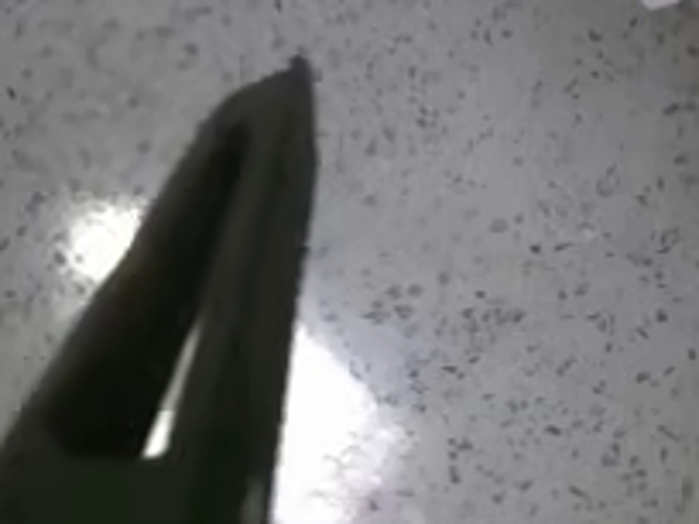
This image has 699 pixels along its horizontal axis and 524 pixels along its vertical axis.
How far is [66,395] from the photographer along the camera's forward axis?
0.087m

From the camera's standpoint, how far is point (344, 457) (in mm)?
284

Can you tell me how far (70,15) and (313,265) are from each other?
85 mm

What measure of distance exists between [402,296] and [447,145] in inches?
1.52

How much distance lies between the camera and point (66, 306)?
0.942ft

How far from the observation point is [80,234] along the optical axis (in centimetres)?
28.3

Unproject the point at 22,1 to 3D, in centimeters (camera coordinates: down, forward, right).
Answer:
(-6.4, 27.5, -7.9)

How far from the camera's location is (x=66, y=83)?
277 millimetres

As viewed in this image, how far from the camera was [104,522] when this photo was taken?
0.256 feet

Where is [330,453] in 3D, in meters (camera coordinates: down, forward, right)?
(0.047, 0.285, -0.004)

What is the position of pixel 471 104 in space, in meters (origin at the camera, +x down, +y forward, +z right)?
(-0.038, 0.264, 0.030)

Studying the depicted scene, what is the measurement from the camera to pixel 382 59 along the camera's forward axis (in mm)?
265

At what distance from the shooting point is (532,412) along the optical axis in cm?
27.6

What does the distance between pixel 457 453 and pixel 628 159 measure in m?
0.084

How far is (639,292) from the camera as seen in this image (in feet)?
0.875

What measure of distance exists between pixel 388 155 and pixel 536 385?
0.067m

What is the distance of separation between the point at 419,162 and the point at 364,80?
0.94 inches
